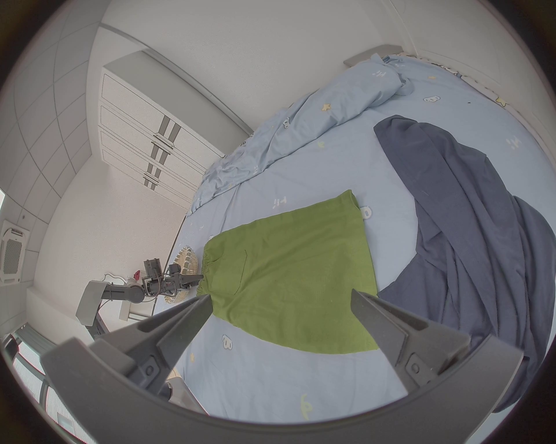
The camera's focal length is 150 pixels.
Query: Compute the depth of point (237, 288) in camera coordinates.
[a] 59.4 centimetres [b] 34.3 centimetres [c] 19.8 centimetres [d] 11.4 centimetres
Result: [b]
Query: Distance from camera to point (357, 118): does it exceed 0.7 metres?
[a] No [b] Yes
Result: [a]
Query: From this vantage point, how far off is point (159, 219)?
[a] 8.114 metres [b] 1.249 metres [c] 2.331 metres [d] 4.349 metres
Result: [c]
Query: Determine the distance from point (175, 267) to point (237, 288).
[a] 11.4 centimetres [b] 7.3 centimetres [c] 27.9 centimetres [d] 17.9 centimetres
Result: [c]
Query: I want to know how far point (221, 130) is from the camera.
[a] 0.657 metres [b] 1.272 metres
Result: [b]
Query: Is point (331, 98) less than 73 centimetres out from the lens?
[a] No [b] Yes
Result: [b]
